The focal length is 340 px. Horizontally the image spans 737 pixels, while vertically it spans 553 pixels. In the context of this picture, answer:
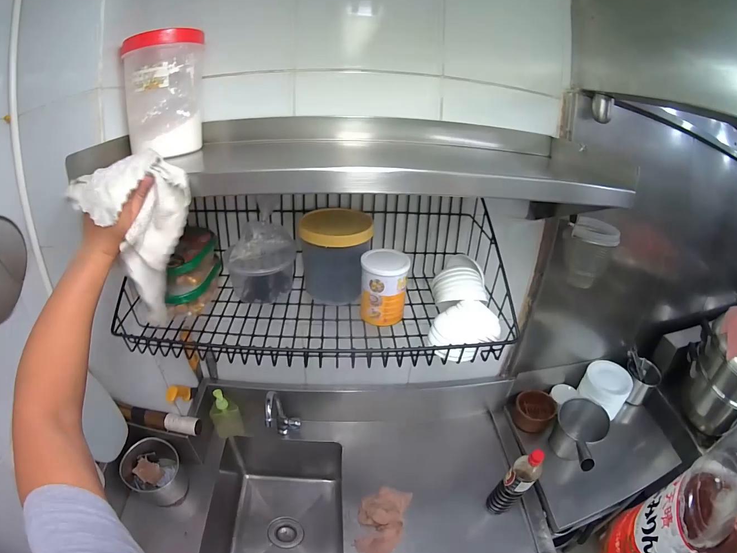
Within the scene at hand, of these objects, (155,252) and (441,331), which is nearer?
(155,252)

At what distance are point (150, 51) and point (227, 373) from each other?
34.23 inches

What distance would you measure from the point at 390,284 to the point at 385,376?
0.466 meters

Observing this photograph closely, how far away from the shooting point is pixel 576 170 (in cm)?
66.5

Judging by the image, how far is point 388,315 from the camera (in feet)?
2.019

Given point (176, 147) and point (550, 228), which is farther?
point (550, 228)

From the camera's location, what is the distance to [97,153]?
43.6 cm

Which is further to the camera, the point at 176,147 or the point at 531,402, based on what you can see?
the point at 531,402

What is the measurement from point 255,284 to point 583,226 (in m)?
0.704

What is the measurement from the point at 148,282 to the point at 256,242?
25.9 cm

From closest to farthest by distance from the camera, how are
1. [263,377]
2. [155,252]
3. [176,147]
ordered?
[155,252]
[176,147]
[263,377]

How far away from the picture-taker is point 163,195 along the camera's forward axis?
1.216 feet

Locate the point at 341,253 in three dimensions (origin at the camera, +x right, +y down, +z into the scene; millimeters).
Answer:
(-52, -43, 647)

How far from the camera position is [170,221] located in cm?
37.6

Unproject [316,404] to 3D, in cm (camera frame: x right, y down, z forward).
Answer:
(-15.2, 38.9, 97.7)

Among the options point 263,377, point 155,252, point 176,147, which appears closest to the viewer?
point 155,252

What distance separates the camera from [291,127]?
729 millimetres

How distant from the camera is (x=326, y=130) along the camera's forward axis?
2.405ft

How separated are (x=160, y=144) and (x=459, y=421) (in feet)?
3.809

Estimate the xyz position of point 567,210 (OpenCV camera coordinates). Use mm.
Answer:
(497, -152, 736)

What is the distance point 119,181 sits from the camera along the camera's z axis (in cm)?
32.0

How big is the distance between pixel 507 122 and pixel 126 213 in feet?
2.380

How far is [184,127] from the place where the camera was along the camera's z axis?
49.2 cm
